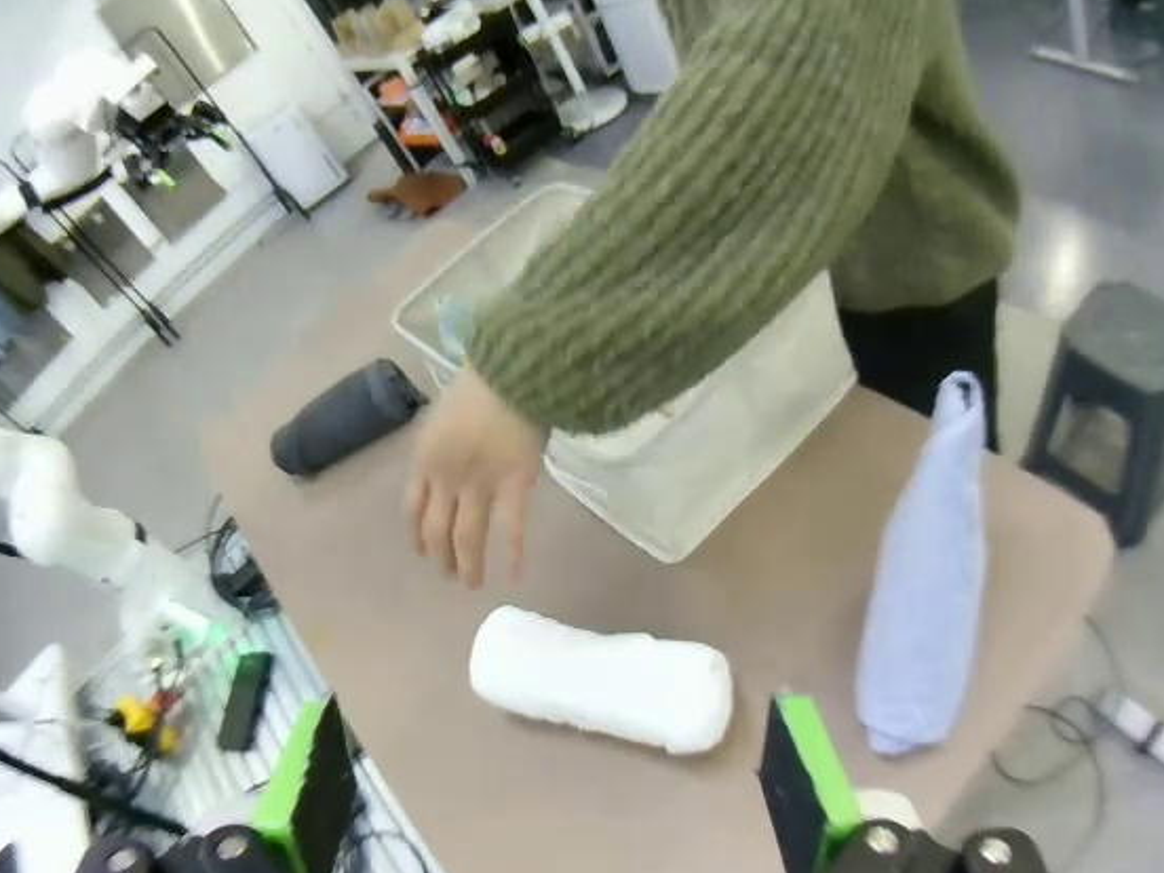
Input: To grasp the white roll near (635, 688), what opening width is needed (mm)? Roughly is fine.
Output: 76
Input: What distance is the grey stool from the camera at (mm)? Roughly is fine.
Output: 1061
Input: Which is closer: the white roll near (635, 688), the light blue towel near (922, 631)?
Output: light blue towel
